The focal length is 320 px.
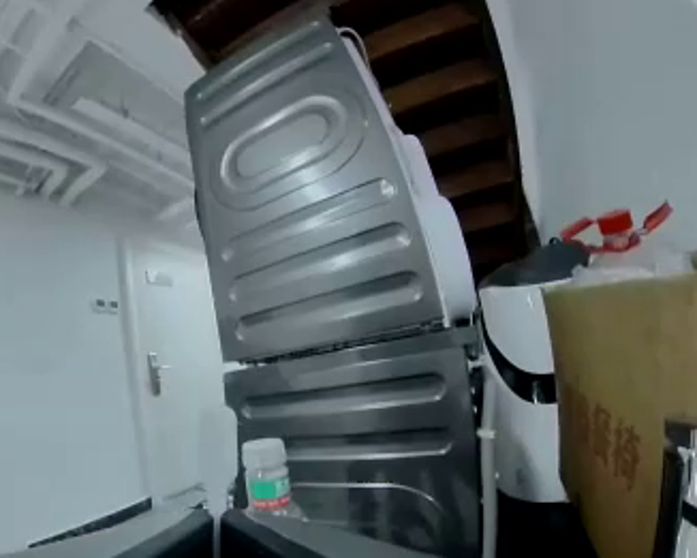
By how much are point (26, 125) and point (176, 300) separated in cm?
168.7

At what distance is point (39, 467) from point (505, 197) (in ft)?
10.428

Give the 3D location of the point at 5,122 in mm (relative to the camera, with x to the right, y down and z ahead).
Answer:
(-1570, -928, 990)

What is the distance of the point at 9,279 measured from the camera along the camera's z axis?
1.151 meters

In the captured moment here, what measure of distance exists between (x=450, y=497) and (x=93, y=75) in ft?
7.506

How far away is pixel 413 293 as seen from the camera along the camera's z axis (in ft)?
1.969

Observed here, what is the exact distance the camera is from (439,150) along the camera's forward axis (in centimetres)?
182.1

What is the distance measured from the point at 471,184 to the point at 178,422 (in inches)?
98.90

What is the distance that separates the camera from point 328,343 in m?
0.620

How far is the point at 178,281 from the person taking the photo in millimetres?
2487

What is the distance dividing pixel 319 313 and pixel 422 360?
8.13 inches

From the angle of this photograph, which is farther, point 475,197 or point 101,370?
point 475,197

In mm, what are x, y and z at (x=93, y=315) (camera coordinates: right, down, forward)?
(-1602, 175, 1622)

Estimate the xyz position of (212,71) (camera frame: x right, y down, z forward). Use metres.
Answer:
(-0.336, -0.618, 0.834)

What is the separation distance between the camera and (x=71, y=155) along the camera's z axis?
137.9cm

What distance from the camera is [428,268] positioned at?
0.604 m

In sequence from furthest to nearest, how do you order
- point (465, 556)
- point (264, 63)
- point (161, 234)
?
point (161, 234) > point (264, 63) > point (465, 556)

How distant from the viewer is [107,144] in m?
1.478

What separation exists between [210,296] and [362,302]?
2571 millimetres

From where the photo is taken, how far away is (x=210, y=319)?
273.6 centimetres

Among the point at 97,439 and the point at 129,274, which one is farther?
the point at 129,274

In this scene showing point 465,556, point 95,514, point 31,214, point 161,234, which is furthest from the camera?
point 161,234

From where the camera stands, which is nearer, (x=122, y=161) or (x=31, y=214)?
(x=31, y=214)
